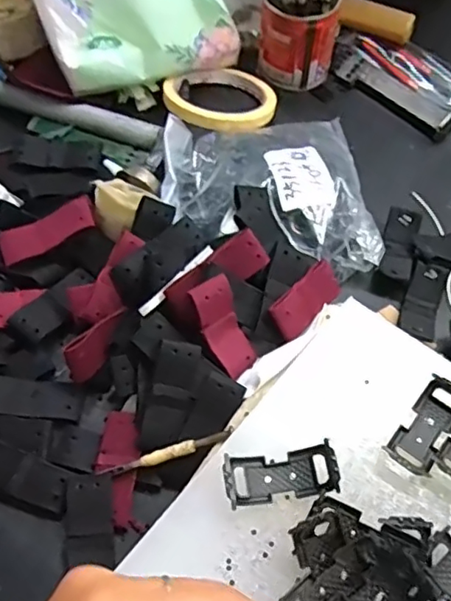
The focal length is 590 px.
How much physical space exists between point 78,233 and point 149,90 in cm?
17.1

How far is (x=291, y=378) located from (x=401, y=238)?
0.548 feet

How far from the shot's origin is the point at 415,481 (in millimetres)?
304

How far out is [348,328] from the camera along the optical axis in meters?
0.354

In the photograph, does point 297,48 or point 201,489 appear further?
point 297,48

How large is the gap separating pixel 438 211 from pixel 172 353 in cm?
25.6

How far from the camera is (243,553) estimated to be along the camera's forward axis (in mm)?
284

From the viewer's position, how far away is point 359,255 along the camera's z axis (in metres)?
0.424

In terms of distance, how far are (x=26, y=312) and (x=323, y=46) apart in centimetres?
33.2

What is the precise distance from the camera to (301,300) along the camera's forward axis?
1.222ft

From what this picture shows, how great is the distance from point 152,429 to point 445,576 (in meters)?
0.179

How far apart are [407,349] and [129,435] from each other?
175 mm

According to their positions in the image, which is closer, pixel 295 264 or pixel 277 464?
pixel 277 464

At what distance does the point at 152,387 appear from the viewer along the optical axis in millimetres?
349

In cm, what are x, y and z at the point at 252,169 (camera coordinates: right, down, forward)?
(2.0, -9.3, 43.0)

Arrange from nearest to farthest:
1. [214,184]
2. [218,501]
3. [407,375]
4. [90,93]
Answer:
[218,501] → [407,375] → [214,184] → [90,93]

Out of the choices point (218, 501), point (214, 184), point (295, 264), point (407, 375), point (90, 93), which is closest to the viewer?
point (218, 501)

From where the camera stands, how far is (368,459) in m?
0.310

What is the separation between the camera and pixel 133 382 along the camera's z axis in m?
0.360

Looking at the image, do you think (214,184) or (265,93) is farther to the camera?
(265,93)

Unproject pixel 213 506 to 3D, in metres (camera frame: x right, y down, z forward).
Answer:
(-0.006, 0.107, 0.296)

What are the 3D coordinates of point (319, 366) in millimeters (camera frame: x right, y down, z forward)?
(56, 39, 343)

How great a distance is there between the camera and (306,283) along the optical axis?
0.381m
